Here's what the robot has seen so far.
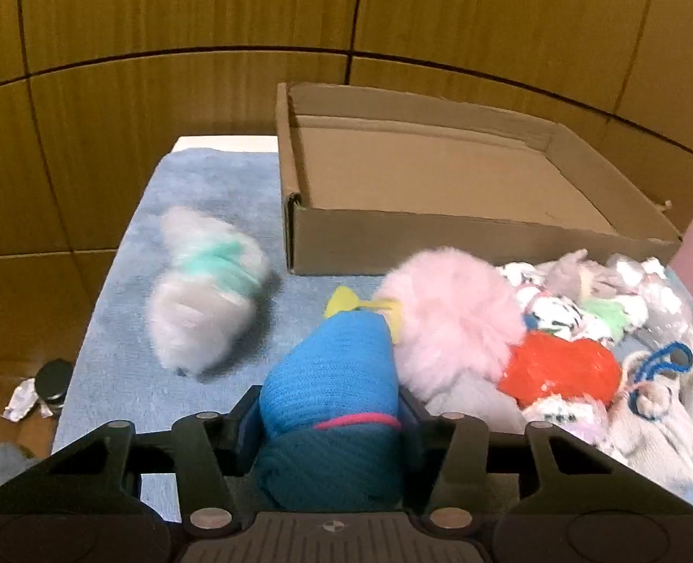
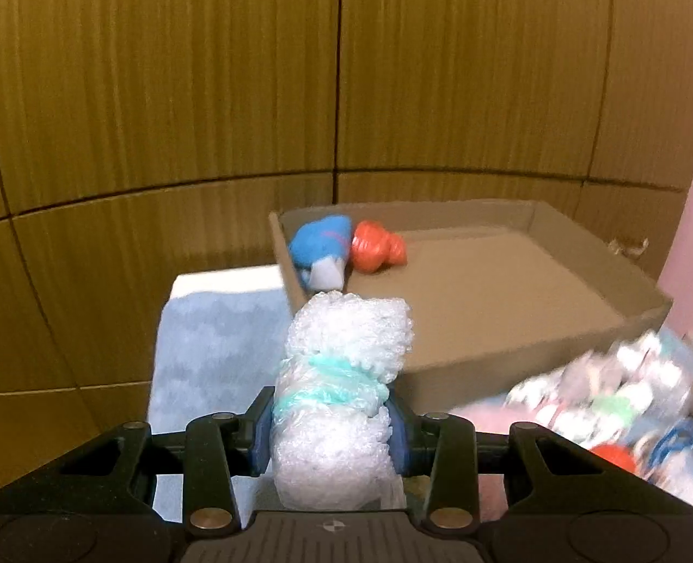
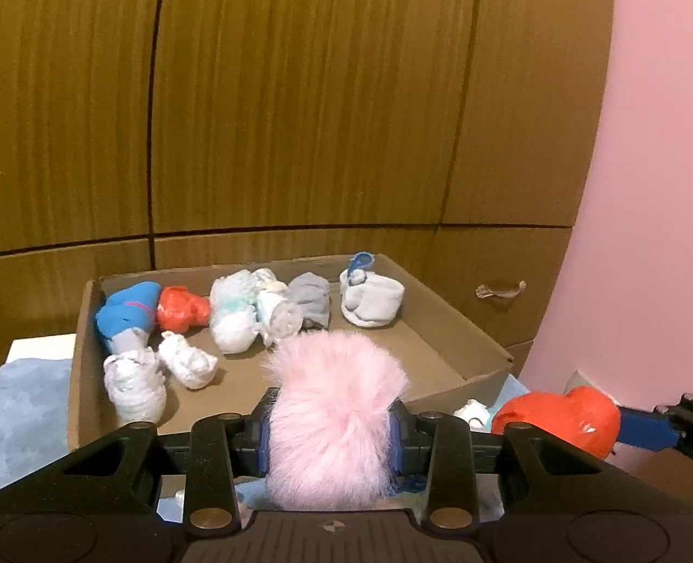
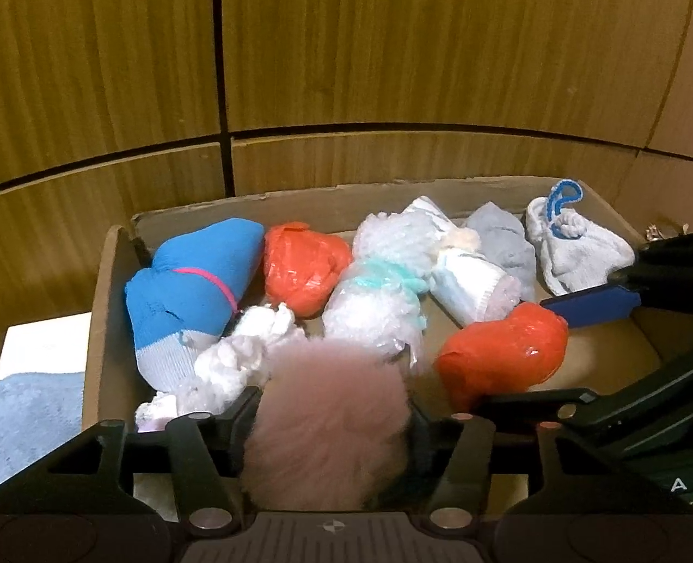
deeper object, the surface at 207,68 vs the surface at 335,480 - the surface at 207,68
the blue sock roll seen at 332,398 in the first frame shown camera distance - 114 mm
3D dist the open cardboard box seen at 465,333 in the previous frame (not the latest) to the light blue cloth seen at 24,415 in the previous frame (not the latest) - 363 mm
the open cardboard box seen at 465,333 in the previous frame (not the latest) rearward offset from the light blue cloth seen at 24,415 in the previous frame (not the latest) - 113 mm
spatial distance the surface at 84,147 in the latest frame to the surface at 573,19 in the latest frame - 268 mm
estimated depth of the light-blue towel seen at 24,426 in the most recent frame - 143 mm
